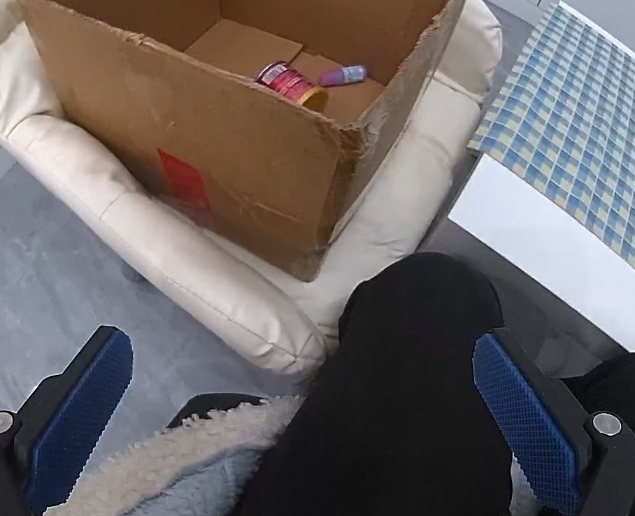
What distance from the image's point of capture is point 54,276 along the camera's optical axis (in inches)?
30.46

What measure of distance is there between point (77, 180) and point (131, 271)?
0.546m

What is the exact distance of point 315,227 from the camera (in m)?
0.287

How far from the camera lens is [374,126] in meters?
0.208

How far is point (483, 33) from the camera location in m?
0.437

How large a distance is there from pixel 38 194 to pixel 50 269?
7.73 inches

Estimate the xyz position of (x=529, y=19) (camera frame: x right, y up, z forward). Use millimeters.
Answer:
(746, 797, 1185)

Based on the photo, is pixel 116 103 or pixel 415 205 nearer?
pixel 116 103

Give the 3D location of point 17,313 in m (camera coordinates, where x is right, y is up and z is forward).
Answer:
(-0.619, -0.133, 0.737)

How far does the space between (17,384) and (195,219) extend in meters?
0.640

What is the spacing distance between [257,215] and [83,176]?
0.454 ft

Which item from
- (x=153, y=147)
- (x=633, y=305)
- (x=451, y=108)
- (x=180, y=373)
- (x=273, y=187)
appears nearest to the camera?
(x=273, y=187)

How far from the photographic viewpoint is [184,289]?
0.266 meters

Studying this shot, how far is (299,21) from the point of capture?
1.503 feet

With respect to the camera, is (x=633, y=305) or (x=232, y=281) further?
(x=633, y=305)

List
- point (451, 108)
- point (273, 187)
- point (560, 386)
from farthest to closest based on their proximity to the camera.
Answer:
point (451, 108) → point (273, 187) → point (560, 386)

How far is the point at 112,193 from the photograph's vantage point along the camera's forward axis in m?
0.283

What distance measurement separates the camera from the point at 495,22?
43.2 cm

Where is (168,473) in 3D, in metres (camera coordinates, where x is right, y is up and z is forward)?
(-0.088, -0.133, 0.228)

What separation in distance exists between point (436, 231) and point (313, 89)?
18.6cm

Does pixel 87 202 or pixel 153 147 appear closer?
pixel 87 202

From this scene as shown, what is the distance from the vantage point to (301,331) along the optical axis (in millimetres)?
292

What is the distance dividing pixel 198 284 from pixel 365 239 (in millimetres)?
204
